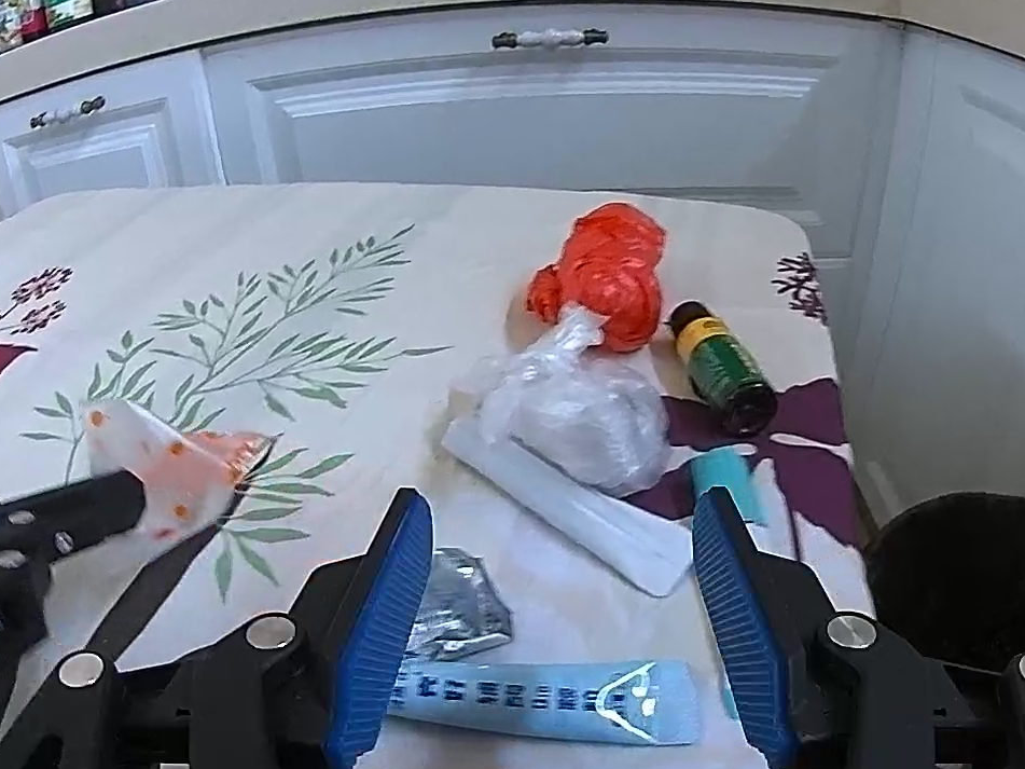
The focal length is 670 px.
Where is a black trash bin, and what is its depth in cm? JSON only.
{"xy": [983, 580], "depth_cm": 42.9}
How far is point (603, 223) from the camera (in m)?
0.289
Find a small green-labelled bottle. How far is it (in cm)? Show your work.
Position in the image: (725, 376)
Endpoints: (692, 386), (746, 350)
Size in pixels = √((746 − 692)² + (386 − 350)²) = 65 px
True size ≈ 2.4 cm
Distance = focal length × true size / size in pixels = 670 × 2.4 / 65 = 24.7 cm
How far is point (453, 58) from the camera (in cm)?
64.4
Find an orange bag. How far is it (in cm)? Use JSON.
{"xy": [606, 270], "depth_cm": 26.3}
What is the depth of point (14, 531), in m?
0.113
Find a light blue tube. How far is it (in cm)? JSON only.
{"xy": [600, 702], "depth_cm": 14.2}
